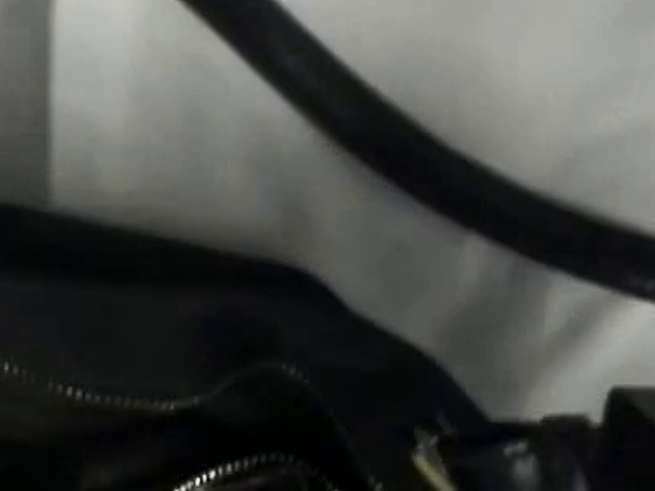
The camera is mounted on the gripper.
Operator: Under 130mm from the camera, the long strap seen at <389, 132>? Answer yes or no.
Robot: No.
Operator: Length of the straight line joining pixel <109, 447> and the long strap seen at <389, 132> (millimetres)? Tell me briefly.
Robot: Between pixel <109, 447> and the long strap seen at <389, 132>, the distance is 101mm.
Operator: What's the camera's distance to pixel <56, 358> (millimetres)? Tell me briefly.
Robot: In this image, the depth of pixel <56, 358> is roughly 248mm.
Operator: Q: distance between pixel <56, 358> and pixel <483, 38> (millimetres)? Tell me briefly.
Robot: The actual distance between pixel <56, 358> and pixel <483, 38> is close to 125mm.
